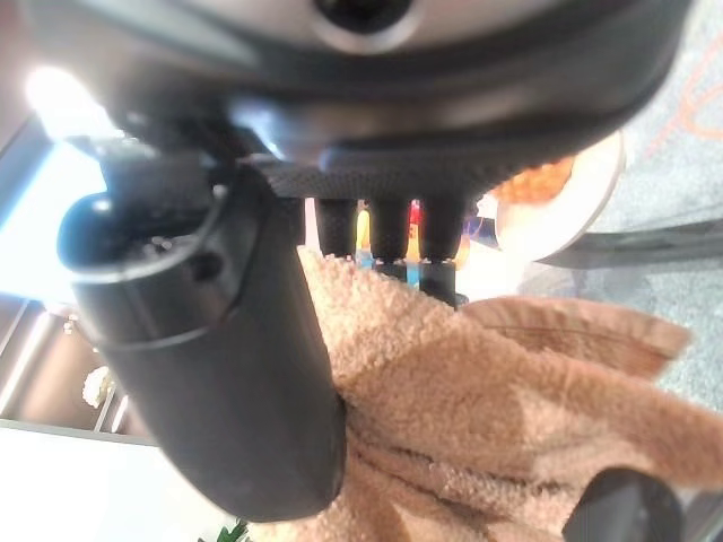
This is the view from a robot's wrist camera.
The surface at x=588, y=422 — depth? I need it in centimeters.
Around 8.8 centimeters.

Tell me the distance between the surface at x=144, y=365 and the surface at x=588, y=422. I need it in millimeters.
Around 100 millimeters.

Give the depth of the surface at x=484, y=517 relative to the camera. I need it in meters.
Around 0.089 meters.

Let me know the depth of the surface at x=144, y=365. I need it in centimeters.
Around 5.2 centimeters.

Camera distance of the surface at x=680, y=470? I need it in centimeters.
Around 8.9 centimeters.

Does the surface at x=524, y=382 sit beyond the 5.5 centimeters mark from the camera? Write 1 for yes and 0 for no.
1

